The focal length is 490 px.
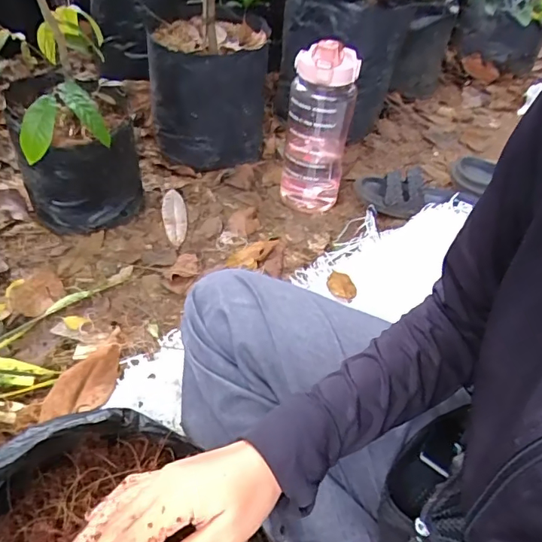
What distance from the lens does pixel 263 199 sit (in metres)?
0.98

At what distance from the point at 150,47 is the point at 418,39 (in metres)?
0.74

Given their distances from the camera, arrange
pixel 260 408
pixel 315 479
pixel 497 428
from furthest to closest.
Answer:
1. pixel 260 408
2. pixel 315 479
3. pixel 497 428

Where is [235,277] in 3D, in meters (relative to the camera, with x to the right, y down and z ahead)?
(-0.041, 0.007, 0.577)

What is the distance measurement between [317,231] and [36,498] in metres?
0.61

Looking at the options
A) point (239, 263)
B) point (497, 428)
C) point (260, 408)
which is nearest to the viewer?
point (497, 428)

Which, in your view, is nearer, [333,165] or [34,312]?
[34,312]

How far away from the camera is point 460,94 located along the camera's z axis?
1.50m

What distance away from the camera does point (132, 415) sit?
18.89 inches

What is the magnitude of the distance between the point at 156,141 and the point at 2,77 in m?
0.50

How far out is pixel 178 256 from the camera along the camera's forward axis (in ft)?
2.69

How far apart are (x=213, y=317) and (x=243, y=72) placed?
56.5cm

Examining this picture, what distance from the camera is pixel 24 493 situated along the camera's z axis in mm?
483

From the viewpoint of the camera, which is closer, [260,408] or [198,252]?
[260,408]

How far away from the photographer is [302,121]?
83.8 centimetres

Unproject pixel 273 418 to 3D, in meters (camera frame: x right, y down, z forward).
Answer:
(0.002, 0.113, 0.375)

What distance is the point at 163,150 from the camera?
104.7 centimetres

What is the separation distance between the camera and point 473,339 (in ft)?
1.32

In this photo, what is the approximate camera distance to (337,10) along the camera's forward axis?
100.7 cm

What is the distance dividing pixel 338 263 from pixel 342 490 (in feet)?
1.43

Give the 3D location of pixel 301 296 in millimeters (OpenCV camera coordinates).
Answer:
(34, 29, 558)

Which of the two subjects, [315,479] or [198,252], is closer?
[315,479]

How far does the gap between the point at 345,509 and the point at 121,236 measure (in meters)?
0.58
